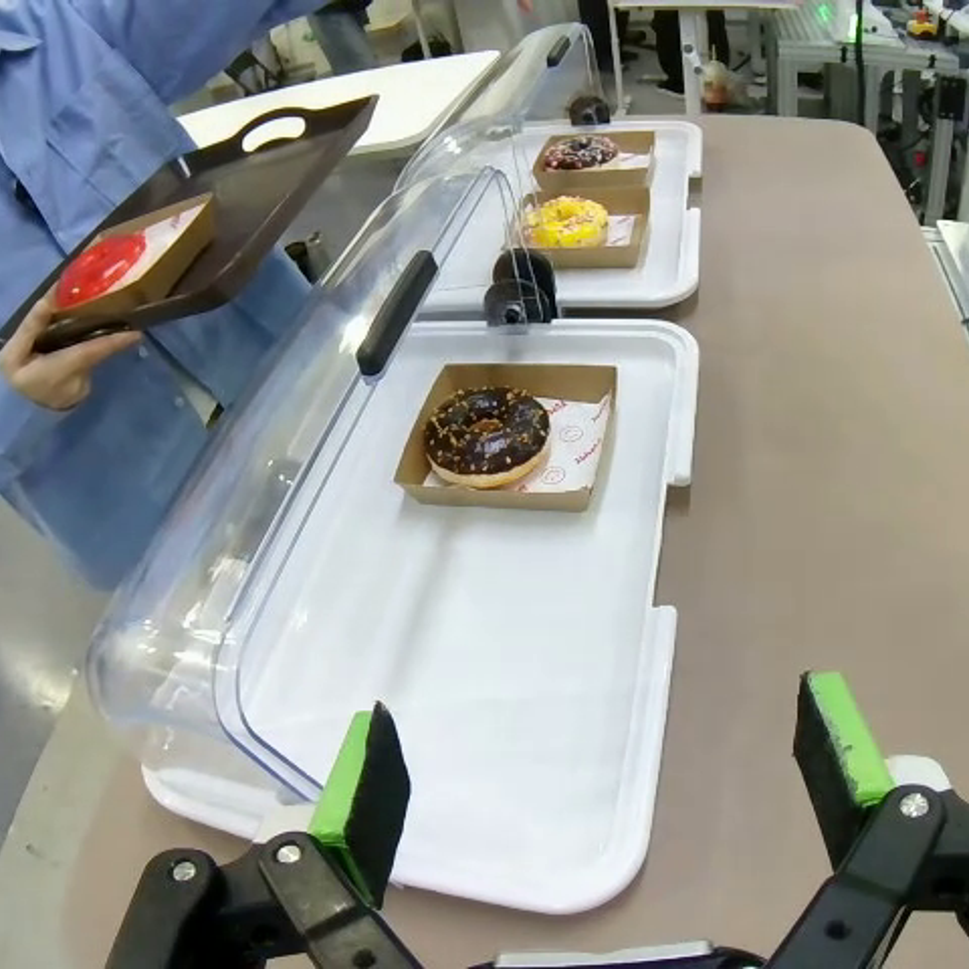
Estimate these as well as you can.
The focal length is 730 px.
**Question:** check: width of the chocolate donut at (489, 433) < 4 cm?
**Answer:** No

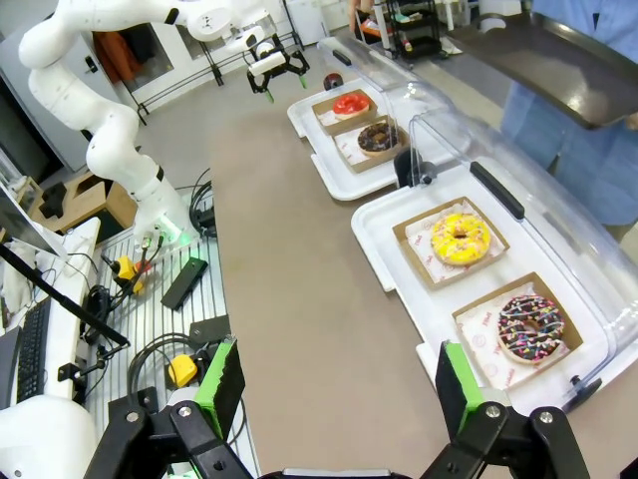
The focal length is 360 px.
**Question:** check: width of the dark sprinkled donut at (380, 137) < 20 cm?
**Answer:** Yes

